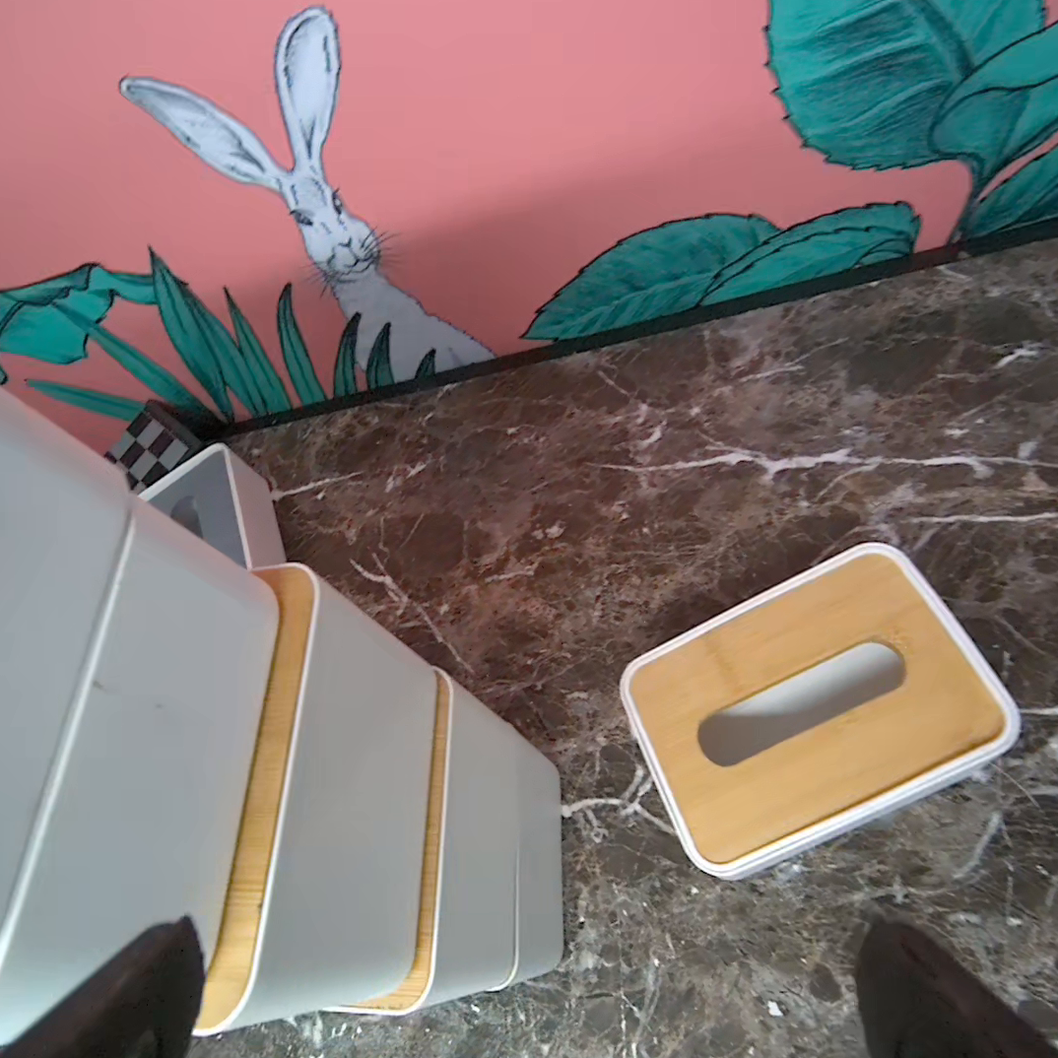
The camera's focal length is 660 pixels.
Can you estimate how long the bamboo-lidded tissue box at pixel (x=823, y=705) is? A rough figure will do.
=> 18 cm
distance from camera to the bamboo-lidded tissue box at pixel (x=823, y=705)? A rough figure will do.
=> 37 cm
